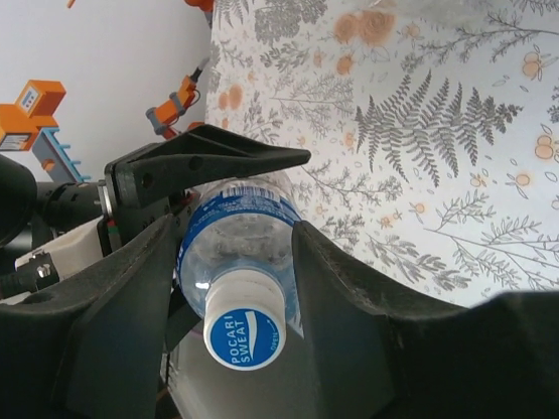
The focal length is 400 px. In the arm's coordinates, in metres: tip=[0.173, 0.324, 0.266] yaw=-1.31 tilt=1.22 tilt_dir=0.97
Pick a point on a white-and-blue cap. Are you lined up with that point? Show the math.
White-and-blue cap: at (245, 335)
Going straight down, the gripper lands at: (553, 191)
Gap right in the picture ≈ 0.013 m, ignoring height (the point only appears left of the landing spot because of the viewpoint)
Gap up in the picture ≈ -0.036 m
Picture right, in the arm's axes = (cos(yaw), sin(yaw)) = (cos(-1.31), sin(-1.31)) = (0.258, -0.966)
Picture up, in the arm's axes = (-sin(yaw), cos(yaw)) = (0.966, 0.258)
Move = gap right * picture right + gap up * picture up = 0.013 * (0.258, -0.966) + (-0.036) * (0.966, 0.258) = (-0.031, -0.022) m
New position = tip + move = (0.173, 0.324) + (-0.031, -0.022) = (0.142, 0.302) m
Length of the move = sqrt((-0.031)^2 + (-0.022)^2) = 0.038 m
Lined up (within 0.02 m)? 0.038 >= 0.02, so no
